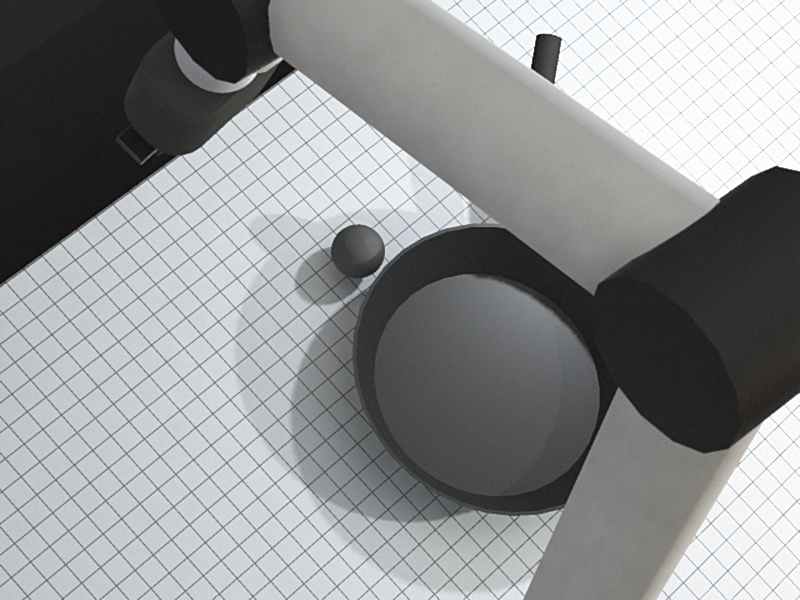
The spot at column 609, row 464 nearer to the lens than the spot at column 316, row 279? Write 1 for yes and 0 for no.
1

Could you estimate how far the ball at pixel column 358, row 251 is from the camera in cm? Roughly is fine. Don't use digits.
one hundred fifty-three centimetres

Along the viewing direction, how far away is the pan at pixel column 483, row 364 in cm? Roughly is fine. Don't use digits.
one hundred fifty-six centimetres

